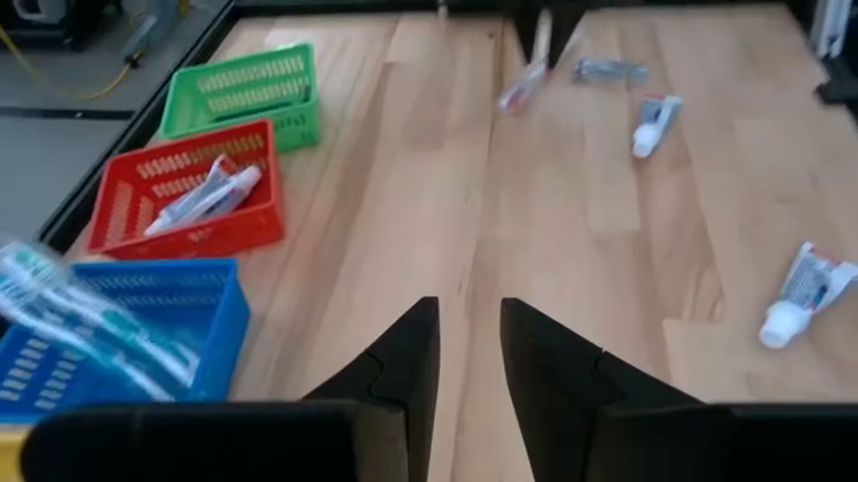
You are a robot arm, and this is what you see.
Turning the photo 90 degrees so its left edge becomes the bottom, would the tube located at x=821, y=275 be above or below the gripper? above
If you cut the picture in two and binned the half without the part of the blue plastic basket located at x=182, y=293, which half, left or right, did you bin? right
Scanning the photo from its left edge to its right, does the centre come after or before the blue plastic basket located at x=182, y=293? after
